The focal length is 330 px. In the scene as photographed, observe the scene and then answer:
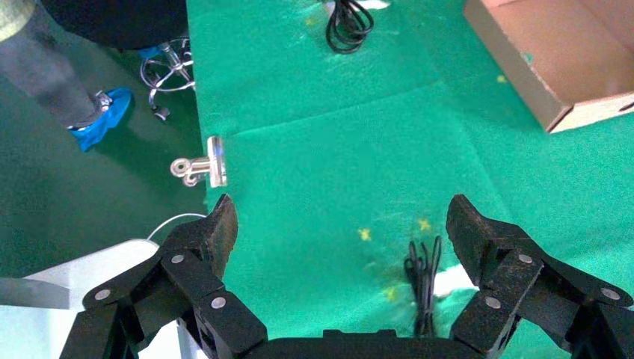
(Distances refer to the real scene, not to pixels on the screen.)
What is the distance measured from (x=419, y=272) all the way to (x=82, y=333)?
319 millimetres

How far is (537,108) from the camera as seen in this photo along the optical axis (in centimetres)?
40.8

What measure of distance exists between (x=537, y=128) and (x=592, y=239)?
147mm

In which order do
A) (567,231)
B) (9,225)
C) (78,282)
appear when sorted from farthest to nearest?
(9,225) > (78,282) > (567,231)

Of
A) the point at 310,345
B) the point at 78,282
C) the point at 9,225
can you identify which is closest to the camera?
the point at 310,345

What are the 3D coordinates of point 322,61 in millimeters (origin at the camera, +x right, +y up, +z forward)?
(5, 180, 482)

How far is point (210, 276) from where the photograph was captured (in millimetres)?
91

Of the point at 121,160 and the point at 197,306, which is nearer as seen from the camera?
the point at 197,306

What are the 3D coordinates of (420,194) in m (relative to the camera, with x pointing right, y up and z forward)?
(0.119, -0.014, 0.383)

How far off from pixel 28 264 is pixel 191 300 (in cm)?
147.6

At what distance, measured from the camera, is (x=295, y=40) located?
50.5 cm

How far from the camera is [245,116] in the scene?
450mm

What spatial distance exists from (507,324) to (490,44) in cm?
49.2

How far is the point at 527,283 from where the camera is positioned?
0.09 meters

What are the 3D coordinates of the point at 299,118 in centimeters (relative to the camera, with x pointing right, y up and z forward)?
(-2.7, 8.7, 44.2)

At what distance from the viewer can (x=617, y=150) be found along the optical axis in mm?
391

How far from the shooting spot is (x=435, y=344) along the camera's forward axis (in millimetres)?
67

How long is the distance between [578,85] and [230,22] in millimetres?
522

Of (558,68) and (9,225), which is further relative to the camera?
(9,225)

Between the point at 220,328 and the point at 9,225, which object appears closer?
the point at 220,328

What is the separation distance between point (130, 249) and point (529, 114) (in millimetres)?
527

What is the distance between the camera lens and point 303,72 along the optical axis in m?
0.48

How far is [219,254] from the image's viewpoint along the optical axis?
0.398 feet
